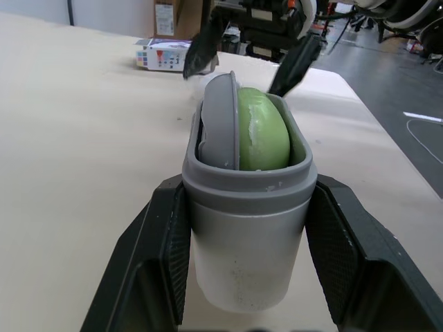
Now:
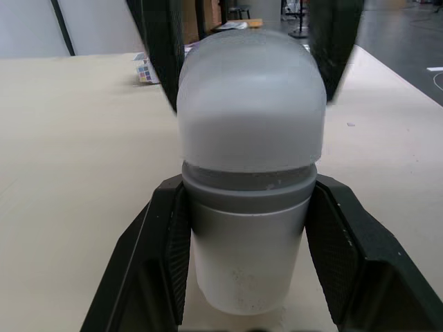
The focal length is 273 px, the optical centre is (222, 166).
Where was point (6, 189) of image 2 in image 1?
out of view
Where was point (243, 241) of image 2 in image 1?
moved
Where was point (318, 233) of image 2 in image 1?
on the gripper
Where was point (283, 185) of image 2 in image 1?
moved
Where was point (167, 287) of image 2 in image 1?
on the gripper
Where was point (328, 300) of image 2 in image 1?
on the gripper
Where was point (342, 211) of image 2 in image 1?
on the gripper
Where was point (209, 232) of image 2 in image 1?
on the gripper
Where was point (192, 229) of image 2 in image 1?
on the gripper
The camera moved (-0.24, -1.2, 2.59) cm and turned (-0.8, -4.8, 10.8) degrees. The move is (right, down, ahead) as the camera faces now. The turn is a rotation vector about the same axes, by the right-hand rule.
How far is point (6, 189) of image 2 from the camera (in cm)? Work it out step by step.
Match in image 1: out of view, so can't triangulate
Depth: about 22.5 cm
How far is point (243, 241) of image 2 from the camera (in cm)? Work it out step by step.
Match in image 1: it moved, so can't triangulate
Depth: about 7.7 cm
